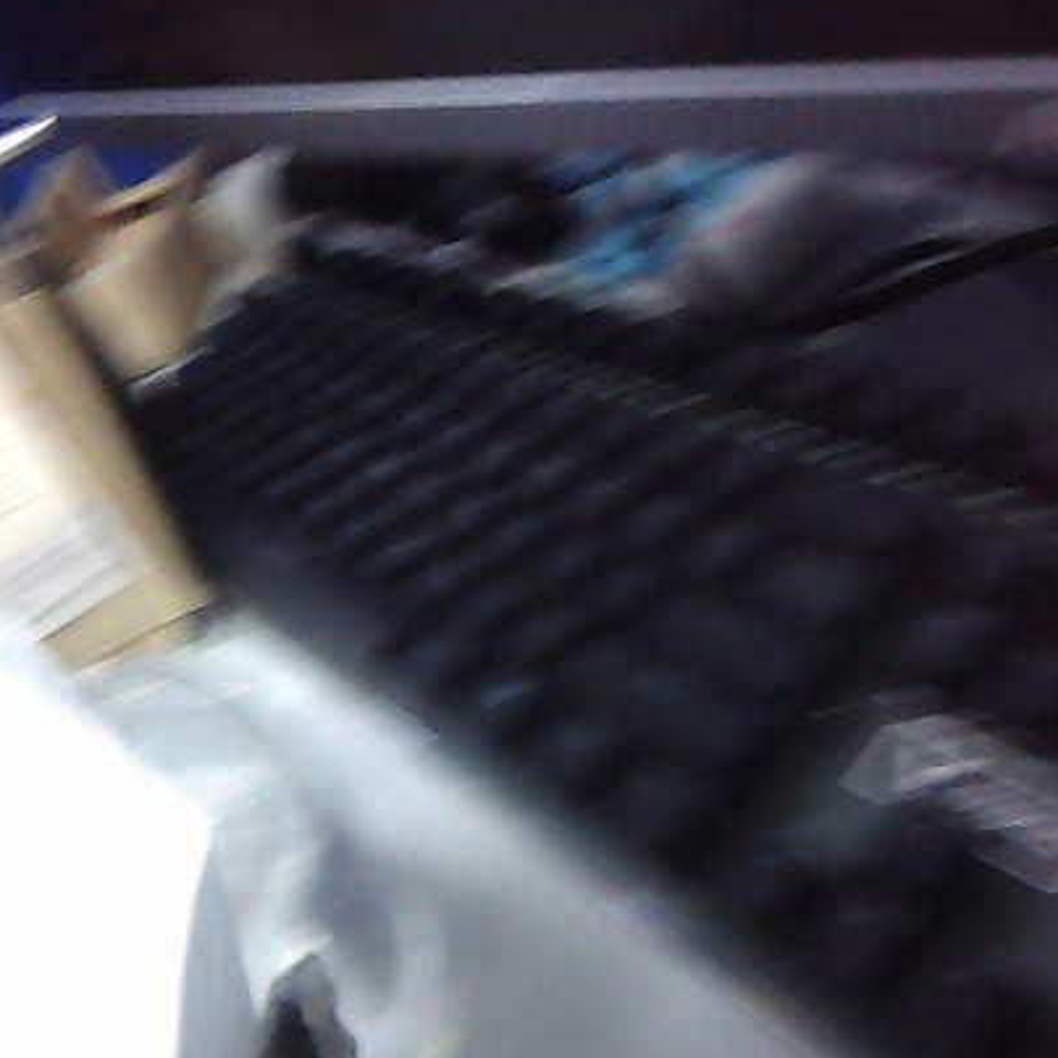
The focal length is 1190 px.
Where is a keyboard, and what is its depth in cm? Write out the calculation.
Location: (846, 676)
Edge pixels: (614, 856), (957, 404)
Apparent size = √((957 − 614)² + (856 − 404)²) = 567 px
Physical size ≈ 12.4 cm
Depth = focal length × physical size ÷ apparent size = 1190 × 12.4 ÷ 567 = 26.0 cm
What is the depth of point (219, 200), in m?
0.524
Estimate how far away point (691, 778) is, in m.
0.239
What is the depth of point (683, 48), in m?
0.205
